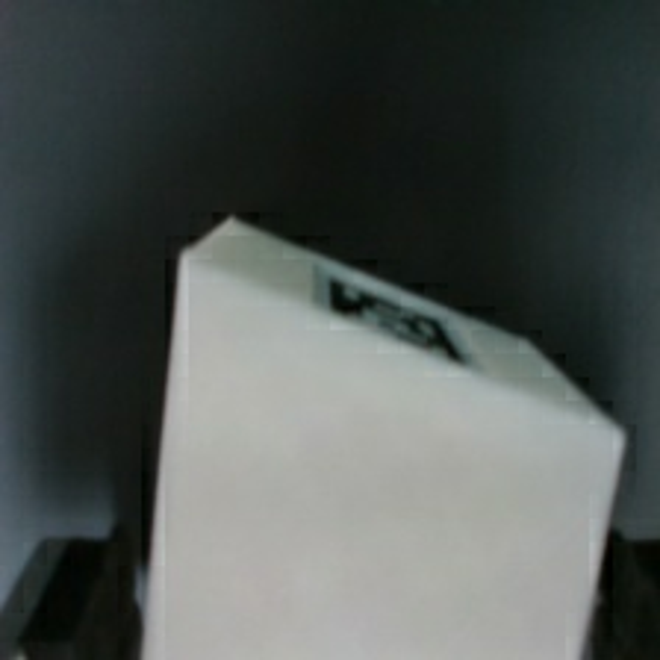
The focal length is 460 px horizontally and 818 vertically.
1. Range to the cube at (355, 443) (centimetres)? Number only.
6.3
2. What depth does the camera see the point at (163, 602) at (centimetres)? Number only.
6.5
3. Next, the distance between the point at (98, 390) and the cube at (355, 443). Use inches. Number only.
2.3
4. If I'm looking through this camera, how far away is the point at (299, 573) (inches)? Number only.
2.5
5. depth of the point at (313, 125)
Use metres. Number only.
0.087
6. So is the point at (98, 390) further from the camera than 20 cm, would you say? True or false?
false
